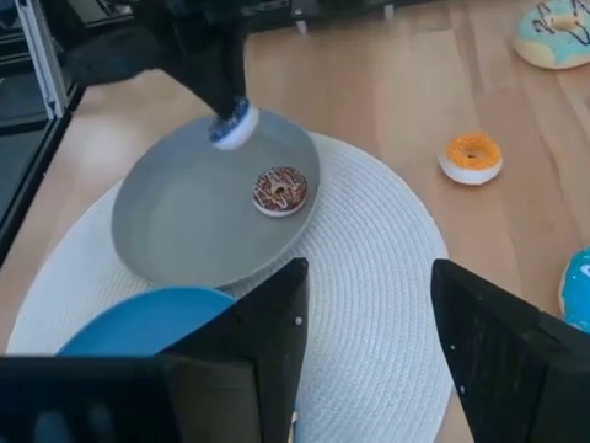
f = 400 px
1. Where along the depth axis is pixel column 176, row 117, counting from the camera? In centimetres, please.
47.0cm
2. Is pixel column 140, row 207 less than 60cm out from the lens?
Yep
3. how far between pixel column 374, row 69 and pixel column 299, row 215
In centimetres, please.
20.0cm
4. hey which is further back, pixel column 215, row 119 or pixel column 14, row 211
Pixel column 14, row 211
